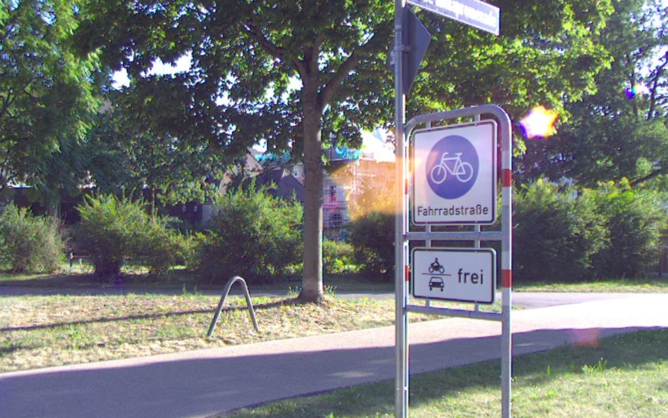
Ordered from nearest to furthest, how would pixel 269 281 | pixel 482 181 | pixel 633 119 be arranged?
1. pixel 482 181
2. pixel 269 281
3. pixel 633 119

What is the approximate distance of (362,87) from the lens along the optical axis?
1345cm

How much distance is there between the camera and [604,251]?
20.8 m

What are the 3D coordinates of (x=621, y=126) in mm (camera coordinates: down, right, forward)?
(-5710, 20722, 54841)

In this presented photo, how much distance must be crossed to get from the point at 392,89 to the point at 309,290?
25.5 feet

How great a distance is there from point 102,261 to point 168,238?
1.82 meters

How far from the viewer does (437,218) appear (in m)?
4.48

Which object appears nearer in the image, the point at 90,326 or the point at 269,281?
the point at 90,326

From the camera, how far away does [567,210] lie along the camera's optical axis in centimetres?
1994

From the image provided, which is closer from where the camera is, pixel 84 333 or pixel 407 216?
pixel 407 216

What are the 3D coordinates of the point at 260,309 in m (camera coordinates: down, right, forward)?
(1.52, -1.17, 10.79)

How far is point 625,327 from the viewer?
10.1 metres

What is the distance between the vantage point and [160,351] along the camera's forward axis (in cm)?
732

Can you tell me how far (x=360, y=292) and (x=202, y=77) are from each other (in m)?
5.48

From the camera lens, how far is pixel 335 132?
1412 centimetres

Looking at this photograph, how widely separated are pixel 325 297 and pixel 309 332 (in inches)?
122

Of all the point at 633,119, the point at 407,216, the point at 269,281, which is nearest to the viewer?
the point at 407,216

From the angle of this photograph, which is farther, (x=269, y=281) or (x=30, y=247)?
(x=30, y=247)

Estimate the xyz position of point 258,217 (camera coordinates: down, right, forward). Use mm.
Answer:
(186, -1879, 16793)

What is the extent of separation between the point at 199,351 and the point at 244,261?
9912 millimetres

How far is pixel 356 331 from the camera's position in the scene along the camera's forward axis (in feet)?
30.2

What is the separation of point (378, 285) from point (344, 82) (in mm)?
4979

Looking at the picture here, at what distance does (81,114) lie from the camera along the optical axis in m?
29.7
